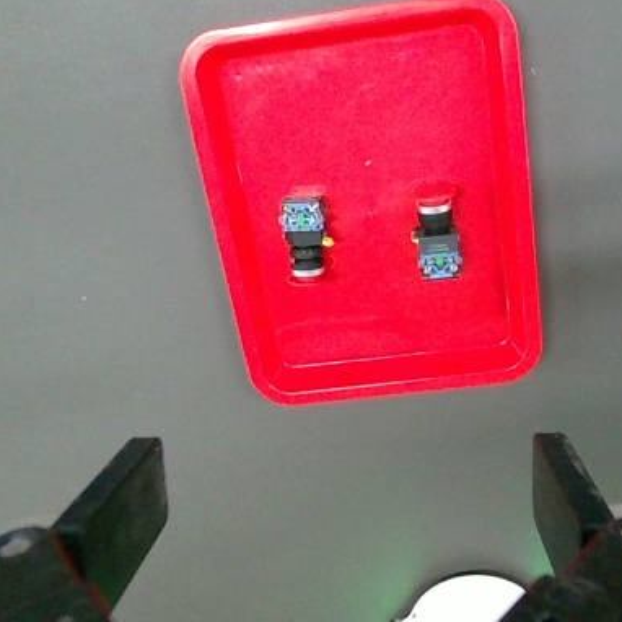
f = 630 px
Prompt: Before the grasp: does the red tray fit within a 54 cm grip aperture?
Response: yes

